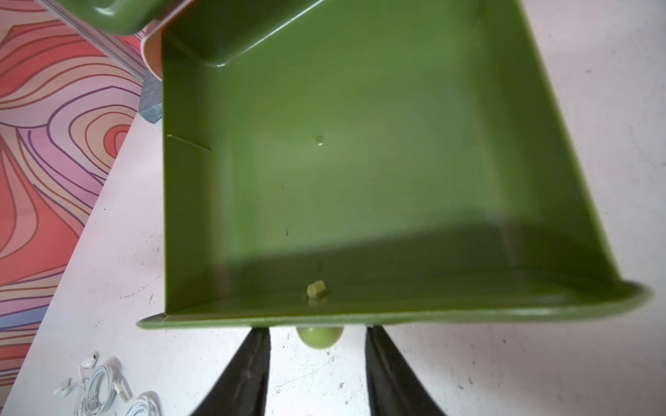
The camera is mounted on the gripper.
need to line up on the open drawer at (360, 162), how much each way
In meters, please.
right: 0.021, up: 0.051
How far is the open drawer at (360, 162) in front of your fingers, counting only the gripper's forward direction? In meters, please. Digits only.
0.064
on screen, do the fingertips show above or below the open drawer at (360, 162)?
below
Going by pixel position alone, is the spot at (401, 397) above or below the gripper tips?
below
